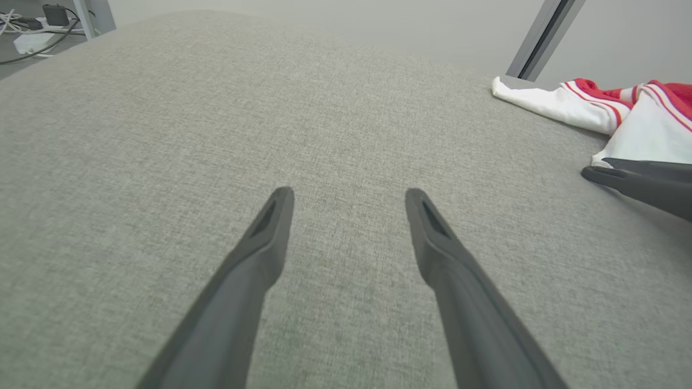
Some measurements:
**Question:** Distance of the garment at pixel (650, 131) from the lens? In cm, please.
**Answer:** 22.3 cm.

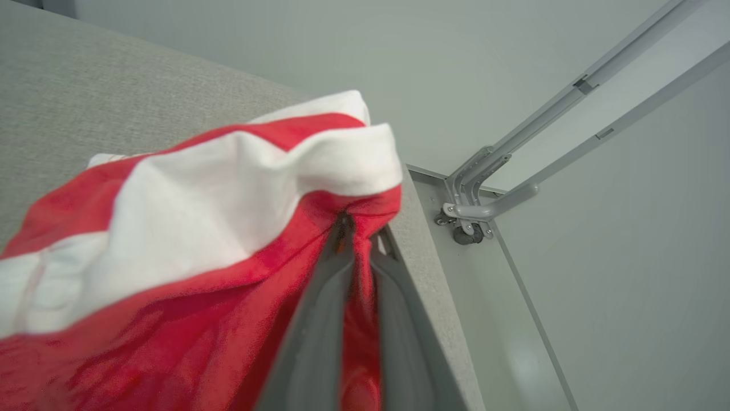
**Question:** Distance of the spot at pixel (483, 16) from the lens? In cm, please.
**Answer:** 52.3 cm.

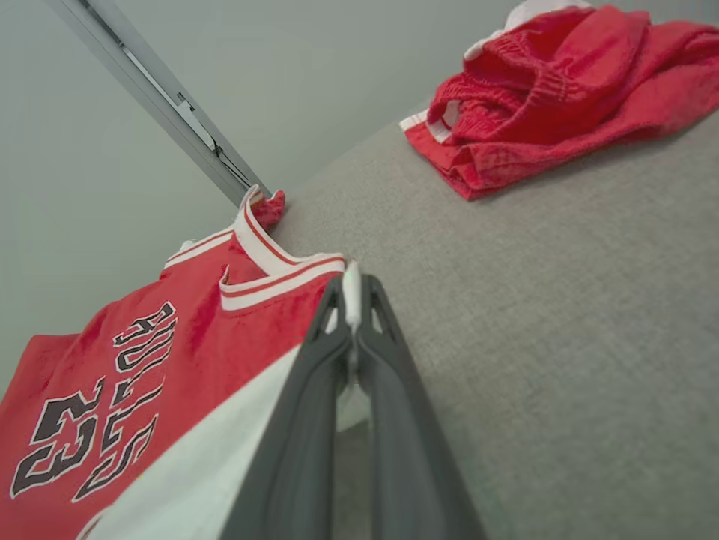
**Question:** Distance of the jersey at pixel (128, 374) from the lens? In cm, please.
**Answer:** 27.5 cm.

